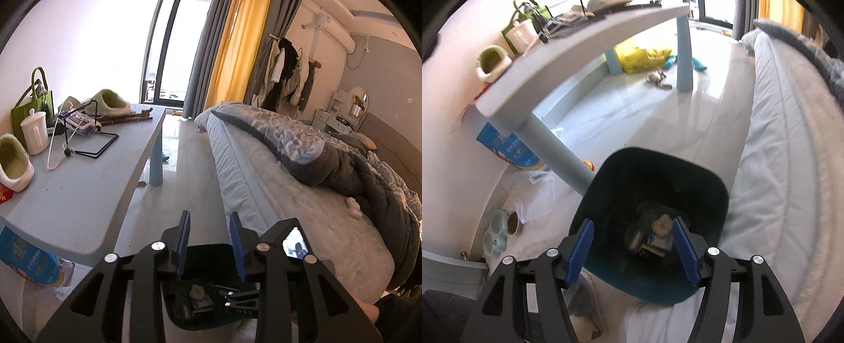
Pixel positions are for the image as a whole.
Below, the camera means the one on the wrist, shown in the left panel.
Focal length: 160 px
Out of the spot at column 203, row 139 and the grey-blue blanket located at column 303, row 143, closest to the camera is the grey-blue blanket located at column 303, row 143.
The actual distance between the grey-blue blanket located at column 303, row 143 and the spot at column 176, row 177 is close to 77.5 centimeters.
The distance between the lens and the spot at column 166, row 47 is 157.0 centimeters.
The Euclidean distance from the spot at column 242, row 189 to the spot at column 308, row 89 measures 197.5 centimeters.
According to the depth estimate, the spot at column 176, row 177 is 102.9 centimeters from the camera.
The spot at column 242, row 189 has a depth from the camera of 51.3 centimeters.
